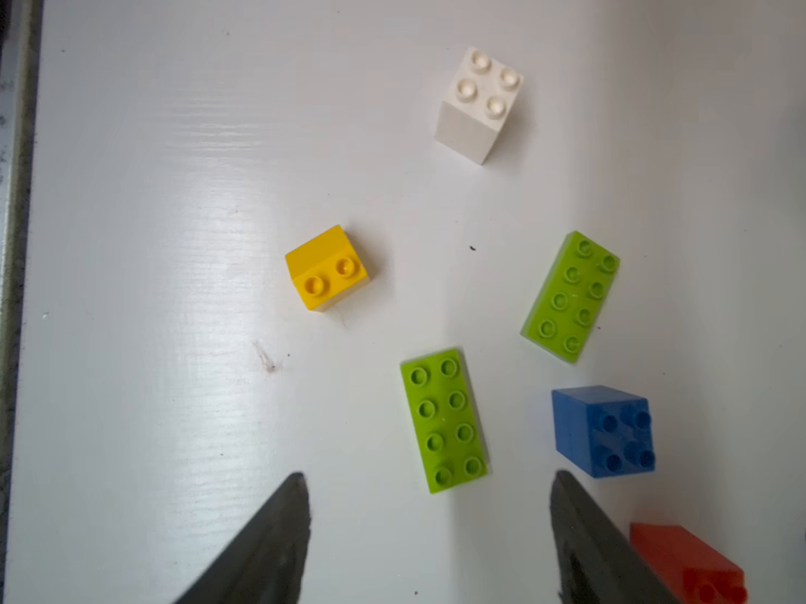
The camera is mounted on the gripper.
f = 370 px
Which is farther away in this picture, the blue brick near 602,420 or the lime base brick near 435,374? the lime base brick
To grasp the yellow brick near 329,274, what opening width is needed, in millimeters? roughly 32mm
Guess how far the yellow brick near 329,274 is from the lens. Give it in millimeters. roughly 180mm
How much is the width of the lime base brick near 435,374, in millimeters? roughly 32mm
